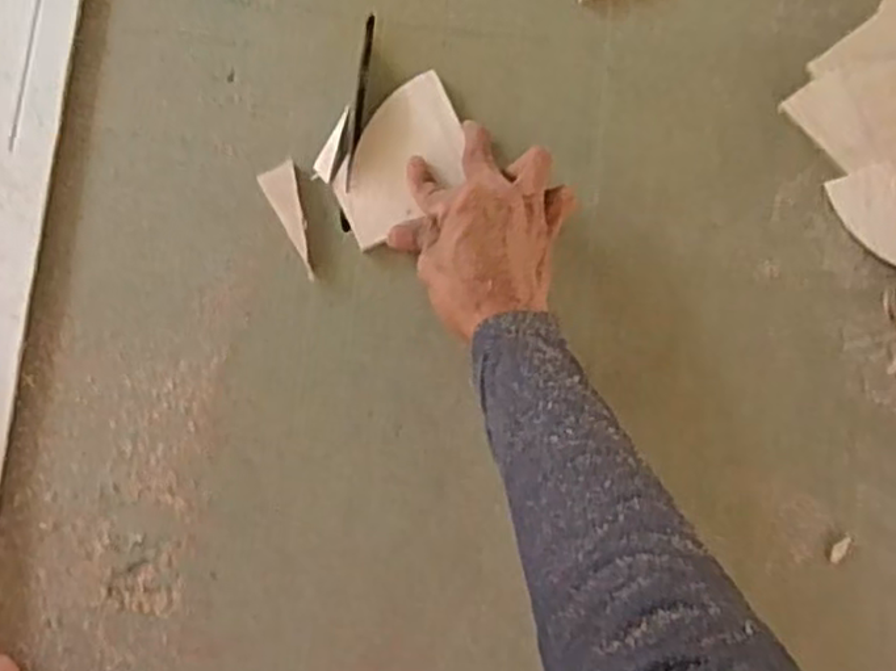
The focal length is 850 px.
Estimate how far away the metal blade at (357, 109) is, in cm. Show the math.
Edge pixels: (369, 14), (341, 229)
Physical size ≈ 15.4 cm
Size in pixels = √((369 - 341)² + (229 - 14)²) = 217 px
Depth = focal length · physical size / size in pixels = 850 · 15.4 / 217 = 60.3 cm
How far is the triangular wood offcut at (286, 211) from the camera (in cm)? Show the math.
Edge pixels: (260, 173), (313, 277)
Physical size ≈ 8.2 cm
Size in pixels = √((313 - 260)² + (277 - 173)²) = 117 px
Depth = focal length · physical size / size in pixels = 850 · 8.2 / 117 = 59.6 cm
